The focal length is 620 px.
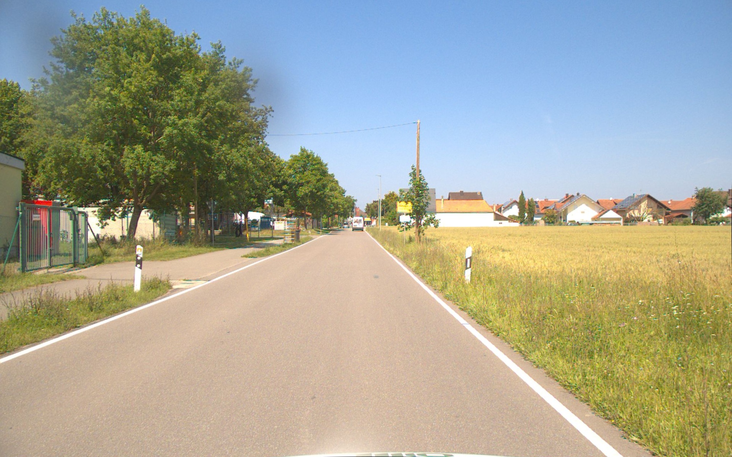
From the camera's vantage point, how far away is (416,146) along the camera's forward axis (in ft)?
123

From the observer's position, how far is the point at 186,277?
18.1 m

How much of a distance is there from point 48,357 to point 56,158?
29.2m

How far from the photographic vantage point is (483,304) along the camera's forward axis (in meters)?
10.4

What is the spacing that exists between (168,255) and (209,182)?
19519mm

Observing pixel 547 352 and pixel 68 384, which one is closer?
pixel 68 384

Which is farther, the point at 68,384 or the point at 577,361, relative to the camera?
the point at 577,361

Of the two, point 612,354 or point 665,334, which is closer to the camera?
point 612,354

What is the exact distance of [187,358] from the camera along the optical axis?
23.1 ft

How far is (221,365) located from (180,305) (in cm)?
550

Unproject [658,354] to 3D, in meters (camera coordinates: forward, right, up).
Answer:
(6.67, 3.11, -1.34)

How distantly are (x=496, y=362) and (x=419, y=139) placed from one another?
103 ft

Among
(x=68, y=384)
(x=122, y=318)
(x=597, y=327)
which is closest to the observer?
(x=68, y=384)

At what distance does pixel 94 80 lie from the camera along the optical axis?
3213cm

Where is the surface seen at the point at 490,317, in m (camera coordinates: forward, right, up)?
(9.53, 1.84, -1.36)

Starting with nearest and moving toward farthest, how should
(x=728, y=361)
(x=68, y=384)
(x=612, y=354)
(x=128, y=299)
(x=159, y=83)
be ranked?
1. (x=68, y=384)
2. (x=728, y=361)
3. (x=612, y=354)
4. (x=128, y=299)
5. (x=159, y=83)

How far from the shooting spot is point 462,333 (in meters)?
8.94

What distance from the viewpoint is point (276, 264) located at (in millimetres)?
23268

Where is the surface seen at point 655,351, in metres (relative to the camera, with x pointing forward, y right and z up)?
(6.93, 3.19, -1.36)

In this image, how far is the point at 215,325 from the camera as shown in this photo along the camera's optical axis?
9390mm

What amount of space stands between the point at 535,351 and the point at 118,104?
29299 millimetres

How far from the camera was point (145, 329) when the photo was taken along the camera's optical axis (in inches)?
356

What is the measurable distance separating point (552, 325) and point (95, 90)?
34.2m
